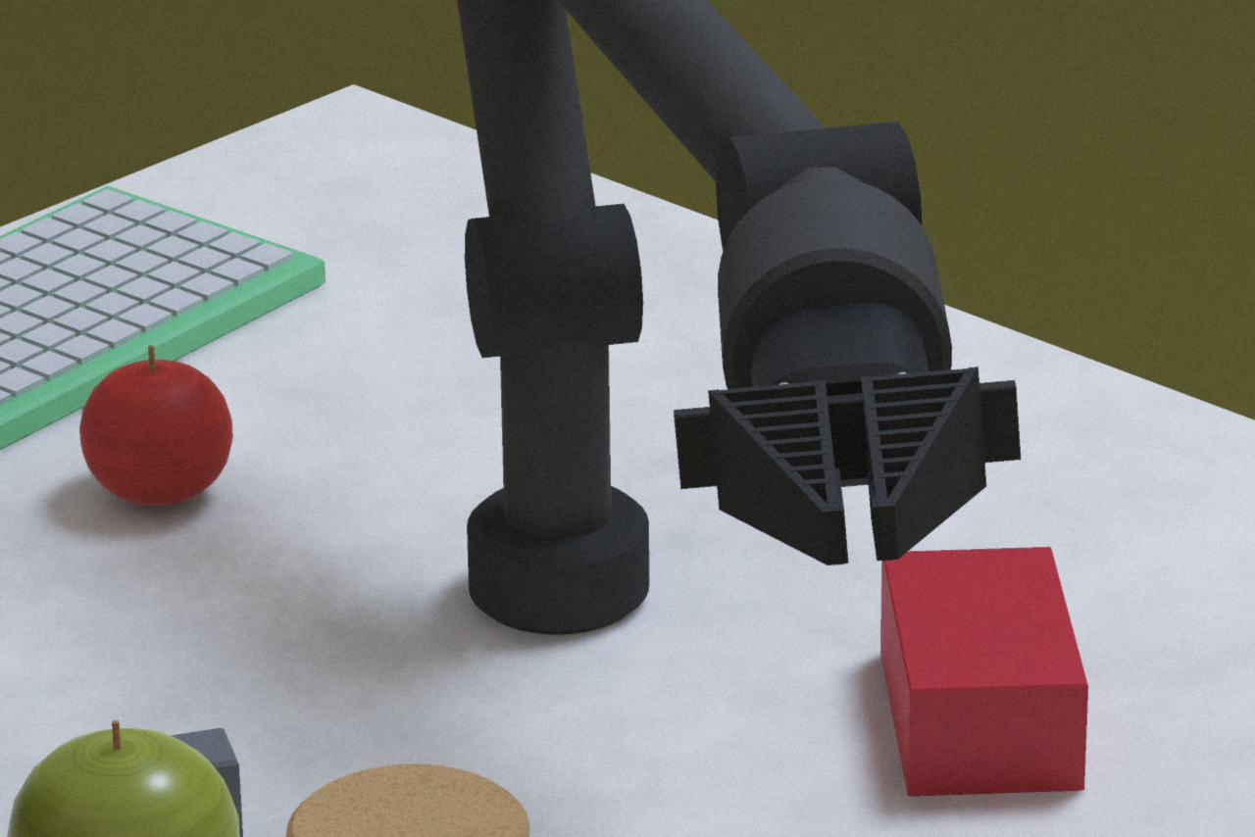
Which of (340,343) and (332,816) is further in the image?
(340,343)

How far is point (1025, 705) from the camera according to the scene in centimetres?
164.0

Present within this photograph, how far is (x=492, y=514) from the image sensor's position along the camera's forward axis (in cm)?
177.4

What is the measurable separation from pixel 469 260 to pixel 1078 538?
0.271m

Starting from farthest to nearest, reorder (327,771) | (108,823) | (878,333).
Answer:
(327,771) → (108,823) → (878,333)

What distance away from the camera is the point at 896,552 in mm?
1287

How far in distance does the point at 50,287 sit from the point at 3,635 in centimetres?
27.0

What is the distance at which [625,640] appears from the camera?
175.7 cm

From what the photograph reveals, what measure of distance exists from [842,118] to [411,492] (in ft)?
7.513

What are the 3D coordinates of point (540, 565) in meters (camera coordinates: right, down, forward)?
(-0.032, 0.054, 1.745)

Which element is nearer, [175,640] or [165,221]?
[175,640]

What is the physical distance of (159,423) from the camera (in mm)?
1824

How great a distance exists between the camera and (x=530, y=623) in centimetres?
175.7

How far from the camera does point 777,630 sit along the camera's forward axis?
176.3 centimetres

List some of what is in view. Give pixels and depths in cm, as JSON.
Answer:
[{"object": "box", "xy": [982, 672], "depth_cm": 164.6}]

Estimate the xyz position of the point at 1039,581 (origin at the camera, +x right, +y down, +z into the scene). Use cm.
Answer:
(14.9, 5.9, 170.4)

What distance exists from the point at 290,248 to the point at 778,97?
0.512 meters

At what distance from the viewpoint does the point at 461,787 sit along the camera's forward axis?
1.398 meters
